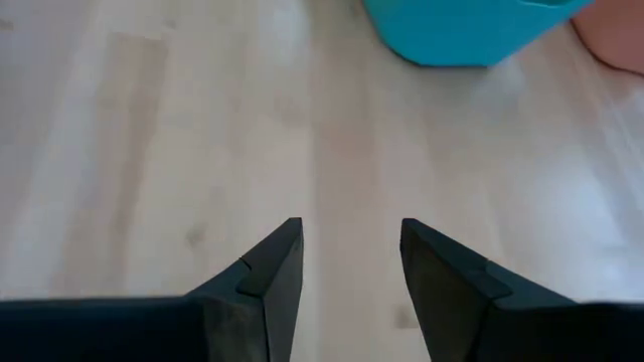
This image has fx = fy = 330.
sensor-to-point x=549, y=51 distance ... 0.372 m
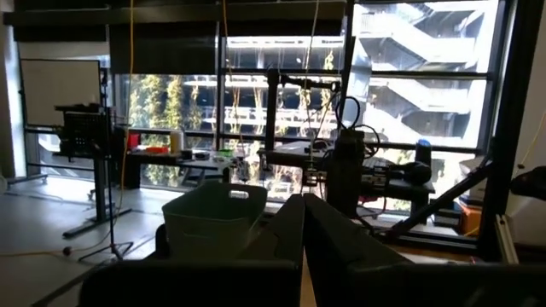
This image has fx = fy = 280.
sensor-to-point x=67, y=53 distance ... 3.700 m
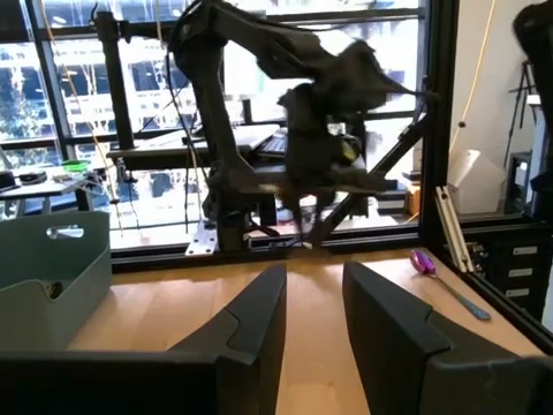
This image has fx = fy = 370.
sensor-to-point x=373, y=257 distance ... 0.648 m
